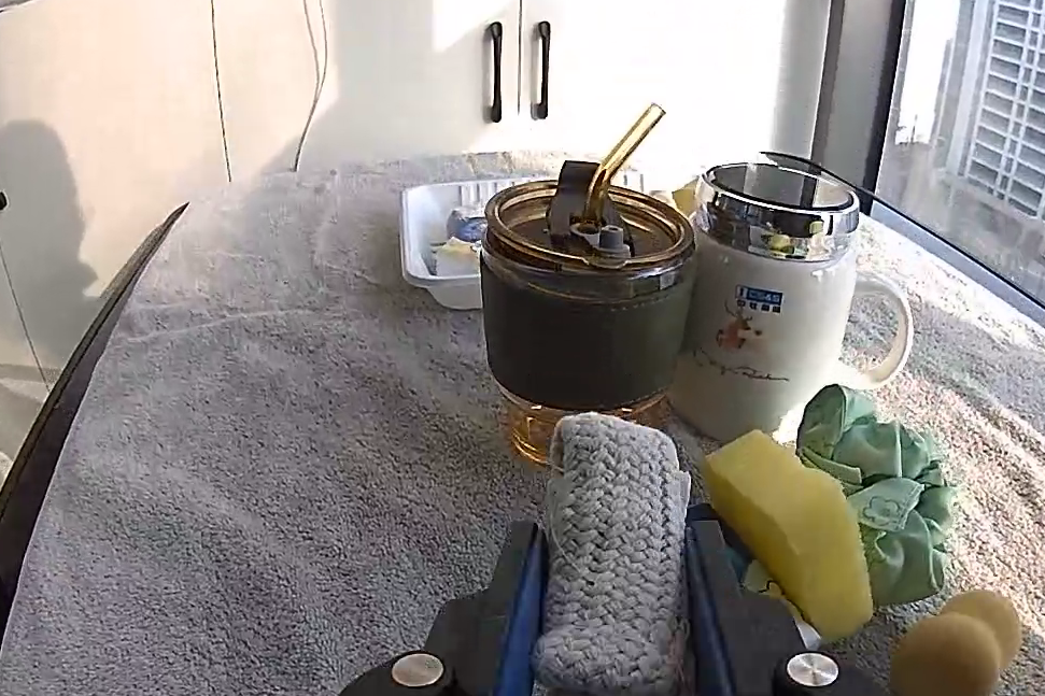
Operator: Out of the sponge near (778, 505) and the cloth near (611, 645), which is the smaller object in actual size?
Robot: The cloth
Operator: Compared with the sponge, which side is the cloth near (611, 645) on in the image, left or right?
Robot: Left
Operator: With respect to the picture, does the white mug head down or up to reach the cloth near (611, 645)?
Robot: Down
